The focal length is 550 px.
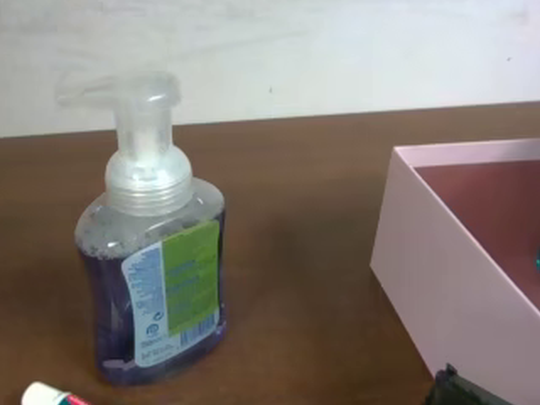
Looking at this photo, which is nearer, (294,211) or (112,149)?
(294,211)

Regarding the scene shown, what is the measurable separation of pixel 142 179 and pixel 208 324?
103 mm

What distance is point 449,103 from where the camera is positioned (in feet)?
2.22

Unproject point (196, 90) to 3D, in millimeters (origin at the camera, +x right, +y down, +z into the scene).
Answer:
(-82, -123, 598)

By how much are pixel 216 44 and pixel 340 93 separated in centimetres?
15.2

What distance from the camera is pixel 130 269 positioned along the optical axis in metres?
0.25

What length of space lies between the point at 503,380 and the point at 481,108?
47.4 centimetres

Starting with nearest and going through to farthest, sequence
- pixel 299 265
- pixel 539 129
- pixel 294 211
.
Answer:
1. pixel 299 265
2. pixel 294 211
3. pixel 539 129

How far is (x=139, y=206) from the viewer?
0.25 meters

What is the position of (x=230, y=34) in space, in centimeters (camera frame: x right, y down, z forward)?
(-4.3, -17.5, 57.6)

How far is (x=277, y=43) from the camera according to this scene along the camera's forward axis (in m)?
0.59

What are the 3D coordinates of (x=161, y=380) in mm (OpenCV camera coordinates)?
(-61, 100, 301)

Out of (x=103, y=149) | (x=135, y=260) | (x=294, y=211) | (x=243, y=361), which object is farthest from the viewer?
(x=103, y=149)

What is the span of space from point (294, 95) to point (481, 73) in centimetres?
21.1

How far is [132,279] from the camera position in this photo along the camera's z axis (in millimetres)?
253

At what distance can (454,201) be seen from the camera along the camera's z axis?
38.0cm

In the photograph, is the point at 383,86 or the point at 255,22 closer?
the point at 255,22

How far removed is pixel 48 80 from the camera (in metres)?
0.55

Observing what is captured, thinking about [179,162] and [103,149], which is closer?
[179,162]

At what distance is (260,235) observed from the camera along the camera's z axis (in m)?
0.43

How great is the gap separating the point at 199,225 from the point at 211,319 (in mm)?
71

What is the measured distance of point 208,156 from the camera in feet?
1.80

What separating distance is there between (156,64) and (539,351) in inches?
18.00
